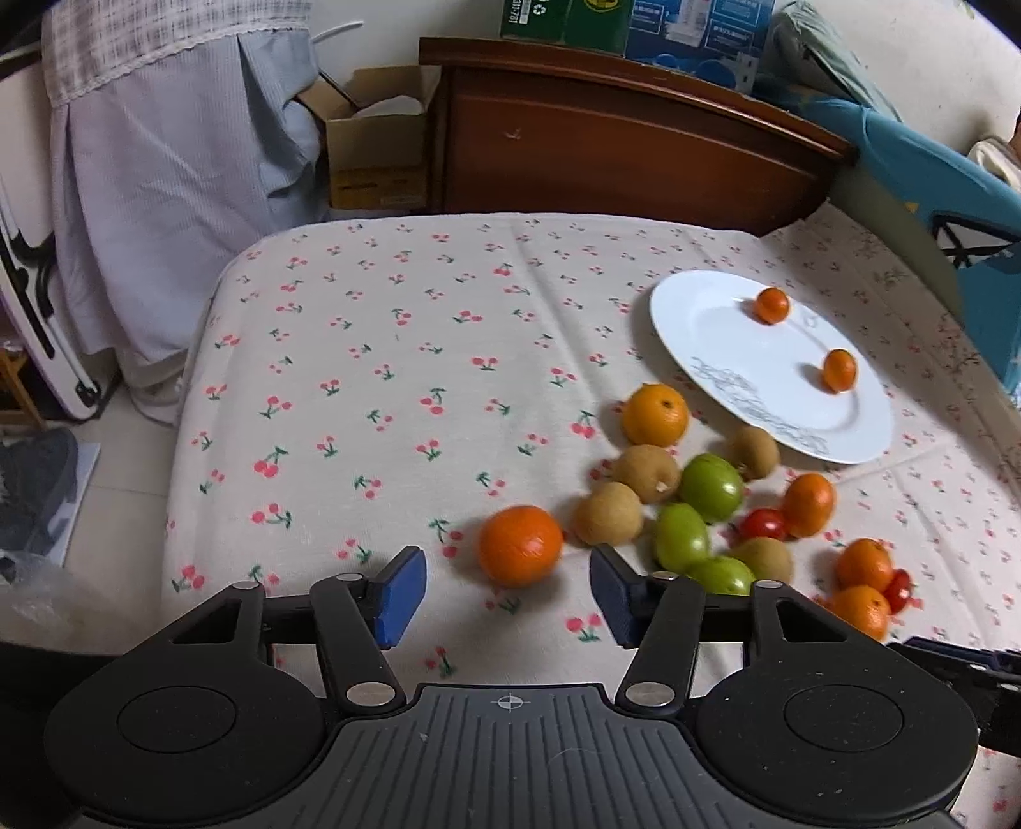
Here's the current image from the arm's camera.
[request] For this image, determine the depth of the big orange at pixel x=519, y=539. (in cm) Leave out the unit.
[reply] 16.8
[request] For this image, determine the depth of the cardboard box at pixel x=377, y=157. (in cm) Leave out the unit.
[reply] 49.6
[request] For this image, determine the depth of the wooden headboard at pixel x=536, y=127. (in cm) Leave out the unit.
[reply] 38.7
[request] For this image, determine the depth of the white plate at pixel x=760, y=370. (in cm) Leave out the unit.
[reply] 29.4
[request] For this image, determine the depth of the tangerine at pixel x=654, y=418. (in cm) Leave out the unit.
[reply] 22.2
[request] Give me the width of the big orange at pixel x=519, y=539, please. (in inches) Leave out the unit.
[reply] 1.3
